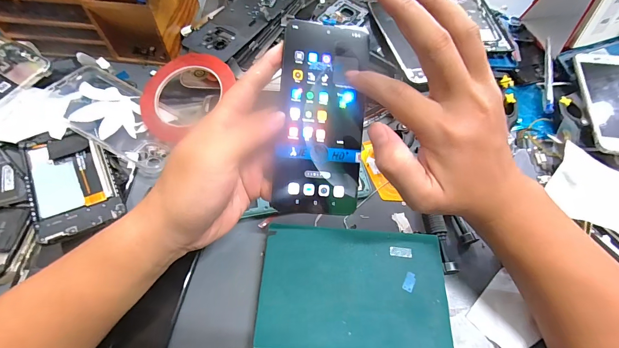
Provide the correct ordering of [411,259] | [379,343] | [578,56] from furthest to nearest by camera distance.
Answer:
[578,56] > [411,259] > [379,343]

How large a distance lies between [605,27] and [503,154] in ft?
1.175

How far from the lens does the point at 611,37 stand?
41.9cm

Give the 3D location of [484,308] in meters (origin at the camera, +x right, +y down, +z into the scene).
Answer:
(0.161, 0.123, 0.281)

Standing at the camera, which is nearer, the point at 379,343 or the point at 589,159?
the point at 379,343

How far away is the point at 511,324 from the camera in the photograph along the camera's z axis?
274 millimetres

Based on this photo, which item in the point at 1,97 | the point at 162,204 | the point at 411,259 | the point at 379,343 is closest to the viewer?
the point at 162,204

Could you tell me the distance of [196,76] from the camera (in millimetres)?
387

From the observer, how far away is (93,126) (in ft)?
1.106

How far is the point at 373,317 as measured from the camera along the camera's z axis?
25.9 cm

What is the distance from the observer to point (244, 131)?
0.775ft

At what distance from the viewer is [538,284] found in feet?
0.770

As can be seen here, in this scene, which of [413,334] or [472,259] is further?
[472,259]

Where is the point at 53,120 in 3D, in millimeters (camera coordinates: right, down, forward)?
(-277, -58, 330)

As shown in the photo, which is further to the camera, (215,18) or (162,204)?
(215,18)

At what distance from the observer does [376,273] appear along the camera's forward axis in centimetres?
27.8

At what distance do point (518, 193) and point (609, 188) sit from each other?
0.194 metres

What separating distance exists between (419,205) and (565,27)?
447 mm

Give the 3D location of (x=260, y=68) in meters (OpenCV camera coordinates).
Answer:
(-0.040, -0.086, 0.249)

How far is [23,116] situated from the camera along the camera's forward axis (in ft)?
1.085

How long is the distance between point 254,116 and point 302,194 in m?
0.076

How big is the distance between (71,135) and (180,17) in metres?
0.215

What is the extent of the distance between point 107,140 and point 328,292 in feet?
0.926
